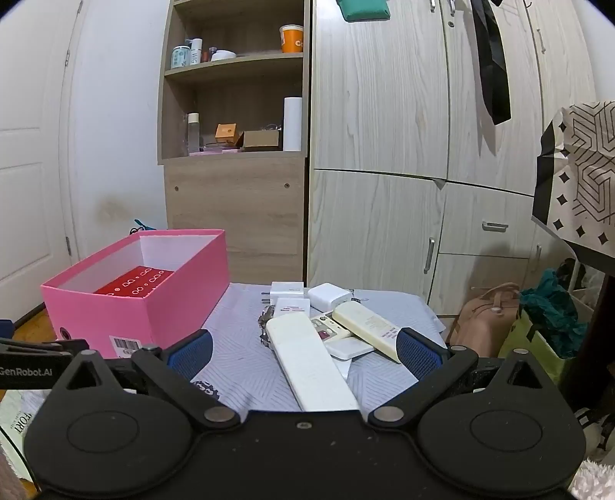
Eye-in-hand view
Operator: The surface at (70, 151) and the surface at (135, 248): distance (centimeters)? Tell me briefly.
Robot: The distance is about 129 centimeters.
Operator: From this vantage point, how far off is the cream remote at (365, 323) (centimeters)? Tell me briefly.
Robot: Maybe 38 centimeters.
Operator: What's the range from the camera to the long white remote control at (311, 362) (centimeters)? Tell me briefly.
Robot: Around 29 centimeters.
